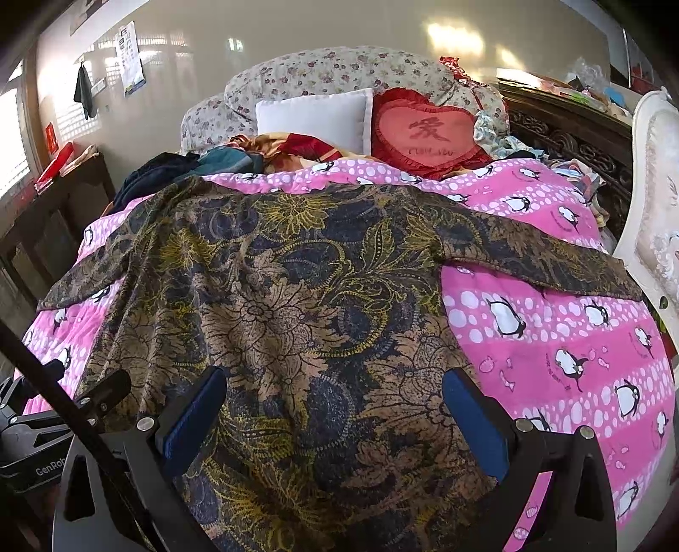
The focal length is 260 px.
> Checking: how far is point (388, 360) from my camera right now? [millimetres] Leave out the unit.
205
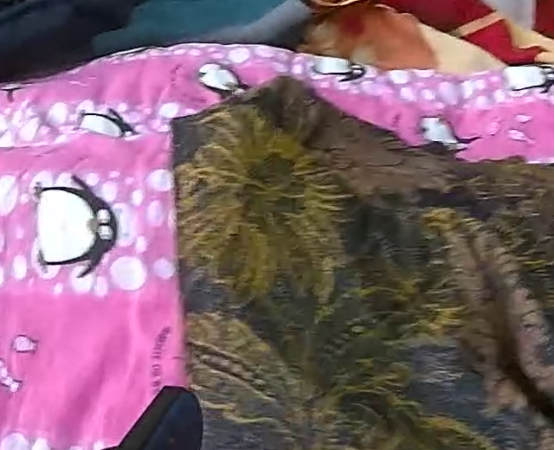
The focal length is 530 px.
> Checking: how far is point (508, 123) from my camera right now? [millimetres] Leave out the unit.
412
